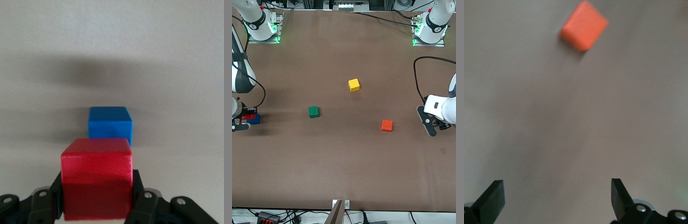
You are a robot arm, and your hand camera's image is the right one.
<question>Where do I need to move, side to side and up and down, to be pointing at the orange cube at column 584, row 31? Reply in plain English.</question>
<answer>Adjust 0.032 metres to the right and 0.176 metres up.</answer>
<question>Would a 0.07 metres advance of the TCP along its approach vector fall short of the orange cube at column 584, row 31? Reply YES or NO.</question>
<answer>YES</answer>
